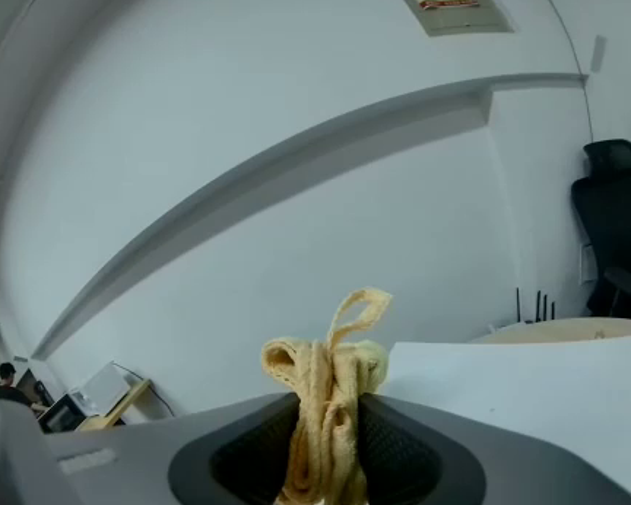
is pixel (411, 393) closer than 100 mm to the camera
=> no
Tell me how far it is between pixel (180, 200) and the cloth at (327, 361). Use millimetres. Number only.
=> 956
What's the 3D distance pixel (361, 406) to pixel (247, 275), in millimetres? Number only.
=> 994
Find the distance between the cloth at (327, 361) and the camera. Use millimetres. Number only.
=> 97
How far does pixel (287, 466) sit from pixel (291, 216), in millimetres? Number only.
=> 910
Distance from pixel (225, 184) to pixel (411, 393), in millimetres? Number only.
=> 974
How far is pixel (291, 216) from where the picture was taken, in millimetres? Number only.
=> 945
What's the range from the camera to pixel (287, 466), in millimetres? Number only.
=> 75
